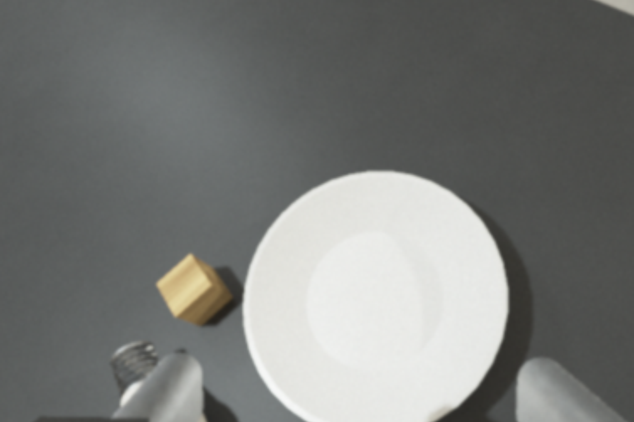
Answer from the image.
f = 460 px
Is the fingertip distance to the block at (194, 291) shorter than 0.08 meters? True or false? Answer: False
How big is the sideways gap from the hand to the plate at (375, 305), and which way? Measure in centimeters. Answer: 1.8 centimeters to the right
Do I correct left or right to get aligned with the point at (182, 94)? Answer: Left
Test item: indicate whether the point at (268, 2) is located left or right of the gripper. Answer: Left
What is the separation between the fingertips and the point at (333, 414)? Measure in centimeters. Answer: About 10.6 centimeters
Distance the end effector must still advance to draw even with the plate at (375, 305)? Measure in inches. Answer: About 5.0 inches
